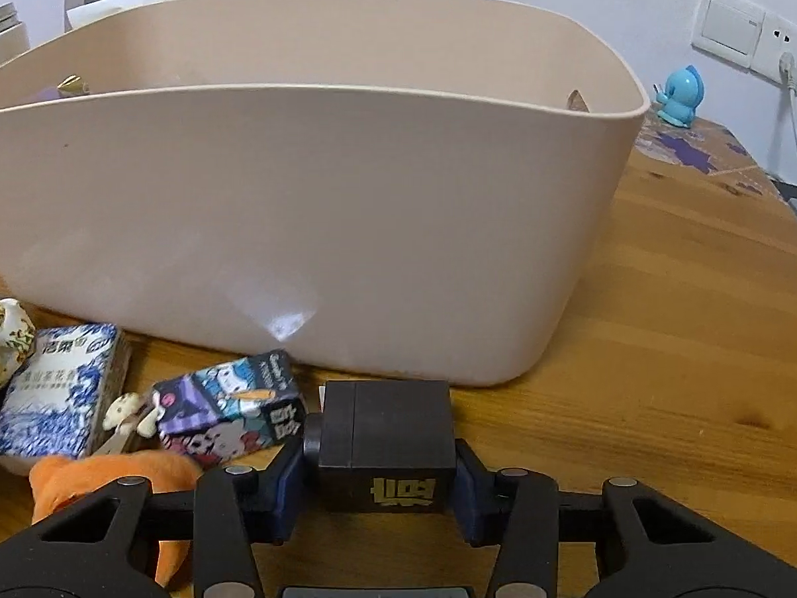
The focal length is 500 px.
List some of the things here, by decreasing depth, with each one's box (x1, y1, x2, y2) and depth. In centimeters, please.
blue toy figurine: [653, 65, 704, 128], 39.9 cm
white plush toy: [103, 393, 158, 439], 15.9 cm
small animal figurine: [93, 393, 160, 455], 15.8 cm
colorful cartoon box: [153, 350, 305, 467], 15.5 cm
orange plush toy: [29, 450, 201, 587], 11.8 cm

